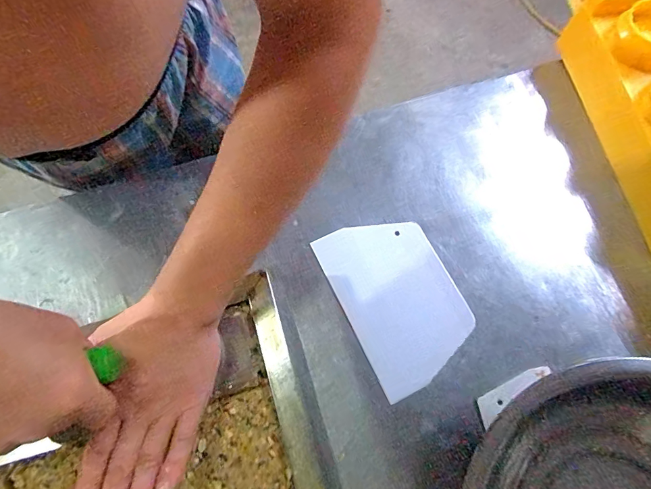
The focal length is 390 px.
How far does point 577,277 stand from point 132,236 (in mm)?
518

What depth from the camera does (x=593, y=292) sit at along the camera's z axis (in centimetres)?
43.4

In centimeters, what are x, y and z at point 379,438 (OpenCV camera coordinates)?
(5.3, 19.1, 38.6)

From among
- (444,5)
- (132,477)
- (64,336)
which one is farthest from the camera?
(444,5)

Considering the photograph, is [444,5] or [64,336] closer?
[64,336]

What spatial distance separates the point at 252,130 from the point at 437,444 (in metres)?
0.34

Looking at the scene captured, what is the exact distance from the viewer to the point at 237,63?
54.8cm

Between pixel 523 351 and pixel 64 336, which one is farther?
pixel 523 351

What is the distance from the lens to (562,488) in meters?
0.37

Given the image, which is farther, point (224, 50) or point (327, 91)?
point (224, 50)

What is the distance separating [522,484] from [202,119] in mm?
557

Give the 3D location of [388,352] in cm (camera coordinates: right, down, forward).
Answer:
(6.8, 11.5, 41.9)

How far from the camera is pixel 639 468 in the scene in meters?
0.36

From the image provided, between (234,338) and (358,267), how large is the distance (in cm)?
15.7

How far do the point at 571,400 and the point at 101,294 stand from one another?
50.5cm

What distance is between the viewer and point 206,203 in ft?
1.03

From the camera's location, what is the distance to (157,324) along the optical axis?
0.32 meters

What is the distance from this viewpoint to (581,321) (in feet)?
1.38

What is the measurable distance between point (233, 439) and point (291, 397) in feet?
0.22

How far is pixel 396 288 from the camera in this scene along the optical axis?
44.3cm

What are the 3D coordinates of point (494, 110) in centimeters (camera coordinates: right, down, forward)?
(22.7, -18.0, 52.6)

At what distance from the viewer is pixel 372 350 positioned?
41.8 centimetres

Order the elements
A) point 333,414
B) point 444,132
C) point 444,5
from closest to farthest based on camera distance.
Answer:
point 333,414, point 444,132, point 444,5
